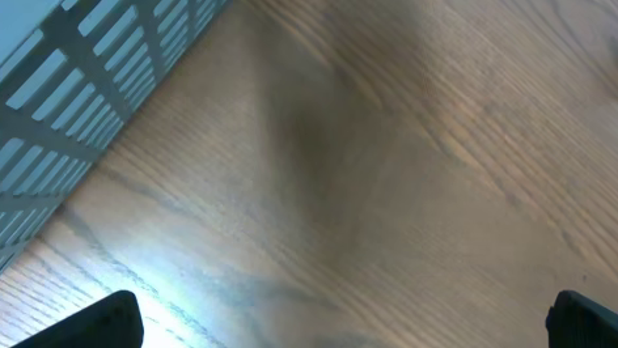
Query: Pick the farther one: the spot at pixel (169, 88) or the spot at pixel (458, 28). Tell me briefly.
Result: The spot at pixel (458, 28), it's more distant.
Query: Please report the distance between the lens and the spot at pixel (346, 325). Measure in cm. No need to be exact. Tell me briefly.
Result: Around 38 centimeters.
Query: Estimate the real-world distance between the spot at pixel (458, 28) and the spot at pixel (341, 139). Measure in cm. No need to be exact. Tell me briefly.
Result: roughly 18 centimeters
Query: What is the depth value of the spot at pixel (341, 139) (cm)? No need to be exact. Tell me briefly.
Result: It's about 40 centimeters away.
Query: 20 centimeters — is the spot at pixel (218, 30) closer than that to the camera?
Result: nope
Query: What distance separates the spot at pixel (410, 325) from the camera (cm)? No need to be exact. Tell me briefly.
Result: I'd say 39 centimeters.
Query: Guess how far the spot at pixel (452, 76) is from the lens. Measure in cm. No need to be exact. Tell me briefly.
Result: The depth is 43 centimeters.
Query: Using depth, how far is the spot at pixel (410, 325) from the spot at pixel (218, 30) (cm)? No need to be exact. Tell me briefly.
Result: Around 32 centimeters, point to point.
